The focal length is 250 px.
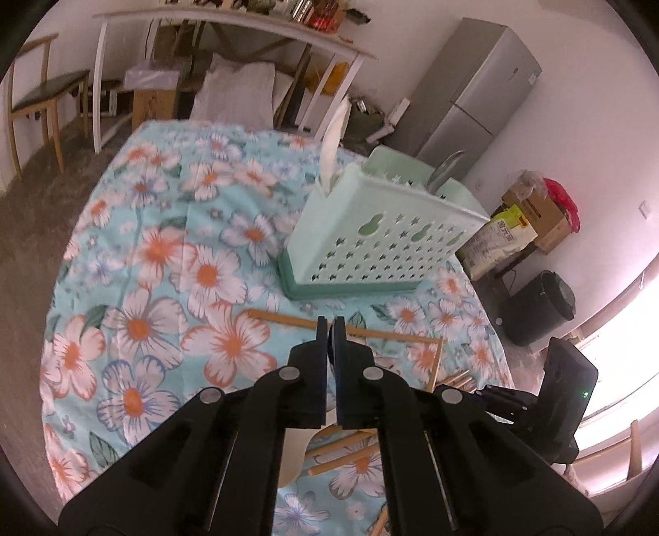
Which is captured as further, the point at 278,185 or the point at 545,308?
the point at 545,308

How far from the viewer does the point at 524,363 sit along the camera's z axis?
1.182 metres

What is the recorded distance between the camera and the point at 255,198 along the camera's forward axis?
27.2 cm

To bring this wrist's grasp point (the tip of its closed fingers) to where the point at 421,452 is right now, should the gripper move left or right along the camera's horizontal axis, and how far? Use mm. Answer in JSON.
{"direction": "right", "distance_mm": 22}

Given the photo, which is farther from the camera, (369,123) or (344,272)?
(369,123)

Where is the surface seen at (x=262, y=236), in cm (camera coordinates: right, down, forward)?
(-7.0, -2.7, 25.5)

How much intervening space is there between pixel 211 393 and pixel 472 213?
242 mm

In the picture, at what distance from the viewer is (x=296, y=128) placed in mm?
1494

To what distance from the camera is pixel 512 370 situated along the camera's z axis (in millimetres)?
1094

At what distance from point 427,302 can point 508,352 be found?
1.354m

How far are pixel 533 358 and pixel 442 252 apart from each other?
1773mm

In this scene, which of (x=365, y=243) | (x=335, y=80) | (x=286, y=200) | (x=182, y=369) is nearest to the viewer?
(x=182, y=369)

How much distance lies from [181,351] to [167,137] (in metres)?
0.314

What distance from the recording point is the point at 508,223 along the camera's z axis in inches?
50.38

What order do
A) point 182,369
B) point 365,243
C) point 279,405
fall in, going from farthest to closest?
point 365,243 > point 182,369 > point 279,405

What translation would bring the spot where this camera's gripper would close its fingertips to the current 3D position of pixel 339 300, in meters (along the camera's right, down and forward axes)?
(0.008, 0.004, 0.125)

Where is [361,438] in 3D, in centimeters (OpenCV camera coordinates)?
(2.5, 14.7, 17.4)

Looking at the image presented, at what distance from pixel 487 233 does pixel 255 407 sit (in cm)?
165.1

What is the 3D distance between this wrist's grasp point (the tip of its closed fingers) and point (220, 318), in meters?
0.099

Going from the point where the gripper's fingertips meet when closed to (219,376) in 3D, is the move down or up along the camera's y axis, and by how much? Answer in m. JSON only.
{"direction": "down", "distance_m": 0.048}

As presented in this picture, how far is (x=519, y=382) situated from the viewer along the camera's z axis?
1.053 m

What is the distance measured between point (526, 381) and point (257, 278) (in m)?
1.713

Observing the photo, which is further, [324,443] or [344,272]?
[344,272]

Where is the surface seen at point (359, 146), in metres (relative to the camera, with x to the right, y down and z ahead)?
(0.231, -0.932, 1.889)

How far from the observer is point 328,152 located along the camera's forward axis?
0.148 m

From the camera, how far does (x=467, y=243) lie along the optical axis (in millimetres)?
1445

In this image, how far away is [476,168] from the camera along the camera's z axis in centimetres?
197.7
